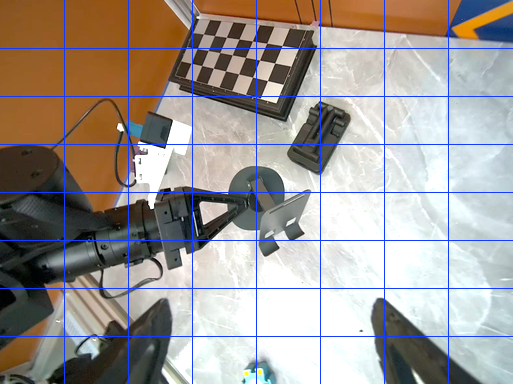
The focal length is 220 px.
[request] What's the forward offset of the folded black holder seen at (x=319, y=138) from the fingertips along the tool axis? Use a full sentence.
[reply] The folded black holder seen at (x=319, y=138) lies ahead of the gripper tips, along the gripper axis, by 30.4 cm.
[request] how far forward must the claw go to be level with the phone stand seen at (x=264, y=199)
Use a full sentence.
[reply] The remaining forward travel before the fingers are even with the phone stand seen at (x=264, y=199) is 16.7 cm.
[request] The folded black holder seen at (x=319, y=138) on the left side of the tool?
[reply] No
